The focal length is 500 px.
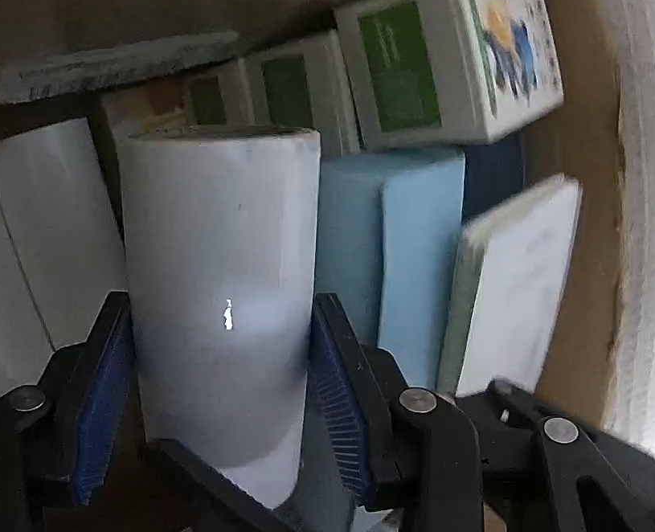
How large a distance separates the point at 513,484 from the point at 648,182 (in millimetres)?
170

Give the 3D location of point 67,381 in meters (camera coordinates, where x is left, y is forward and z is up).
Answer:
(0.048, 0.083, -0.024)

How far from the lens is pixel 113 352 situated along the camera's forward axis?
0.10 meters

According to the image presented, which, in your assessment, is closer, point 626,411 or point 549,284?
point 549,284

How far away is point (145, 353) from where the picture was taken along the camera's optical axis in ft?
0.37

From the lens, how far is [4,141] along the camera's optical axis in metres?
0.15

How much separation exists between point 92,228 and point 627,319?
0.816 ft

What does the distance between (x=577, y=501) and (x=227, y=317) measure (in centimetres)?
8.0

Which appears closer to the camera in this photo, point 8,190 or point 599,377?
point 8,190

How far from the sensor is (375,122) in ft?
0.50

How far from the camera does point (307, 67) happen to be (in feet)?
0.53

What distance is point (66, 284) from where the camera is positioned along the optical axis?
180mm

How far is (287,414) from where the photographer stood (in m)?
0.12

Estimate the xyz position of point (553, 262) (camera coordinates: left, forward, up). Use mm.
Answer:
(-94, 189, -2)

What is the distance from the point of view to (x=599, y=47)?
0.563ft

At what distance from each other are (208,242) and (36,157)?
0.365 feet

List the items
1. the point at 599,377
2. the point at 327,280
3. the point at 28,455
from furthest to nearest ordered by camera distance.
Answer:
the point at 599,377, the point at 327,280, the point at 28,455

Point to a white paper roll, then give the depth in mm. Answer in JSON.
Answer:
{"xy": [224, 255], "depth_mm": 101}
